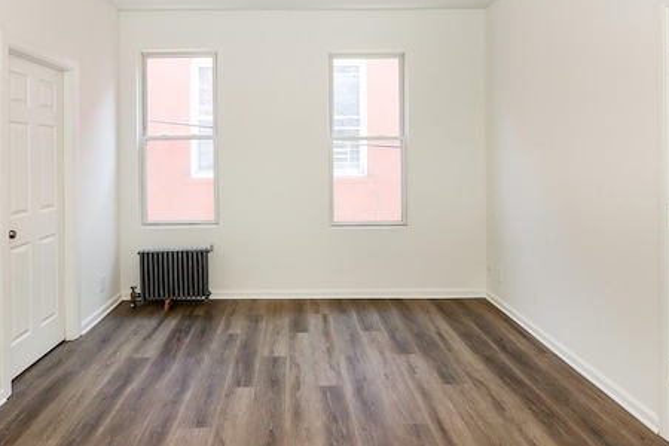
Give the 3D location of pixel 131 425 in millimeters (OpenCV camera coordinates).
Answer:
(-1071, 1065, 2465)

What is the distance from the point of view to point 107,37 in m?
4.18

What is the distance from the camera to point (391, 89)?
4.76 metres

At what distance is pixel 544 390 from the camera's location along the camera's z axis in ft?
9.55

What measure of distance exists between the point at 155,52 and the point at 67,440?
3575mm

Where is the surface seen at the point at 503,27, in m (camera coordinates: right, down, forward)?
(1.52, -1.78, 4.21)

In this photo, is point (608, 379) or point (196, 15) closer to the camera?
point (608, 379)

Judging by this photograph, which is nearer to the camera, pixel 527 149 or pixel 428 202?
pixel 527 149

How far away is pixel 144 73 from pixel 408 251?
10.6ft

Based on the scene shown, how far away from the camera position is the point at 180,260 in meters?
4.51

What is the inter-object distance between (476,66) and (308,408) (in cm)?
366

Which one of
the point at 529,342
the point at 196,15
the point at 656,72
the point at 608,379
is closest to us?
the point at 656,72

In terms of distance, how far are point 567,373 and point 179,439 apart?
2.43 m

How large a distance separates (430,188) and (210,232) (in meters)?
2.27

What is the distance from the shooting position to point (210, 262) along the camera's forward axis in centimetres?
470

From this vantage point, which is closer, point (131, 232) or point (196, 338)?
point (196, 338)

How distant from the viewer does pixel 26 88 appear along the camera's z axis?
3006 millimetres

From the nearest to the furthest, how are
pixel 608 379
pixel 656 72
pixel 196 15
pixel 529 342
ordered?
pixel 656 72 < pixel 608 379 < pixel 529 342 < pixel 196 15

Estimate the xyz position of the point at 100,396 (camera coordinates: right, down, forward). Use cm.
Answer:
(-140, 103, 278)

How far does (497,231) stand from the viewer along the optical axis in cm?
452

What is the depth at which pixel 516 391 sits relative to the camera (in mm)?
2880

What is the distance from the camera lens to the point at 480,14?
15.1ft

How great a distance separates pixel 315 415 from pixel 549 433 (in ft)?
3.93
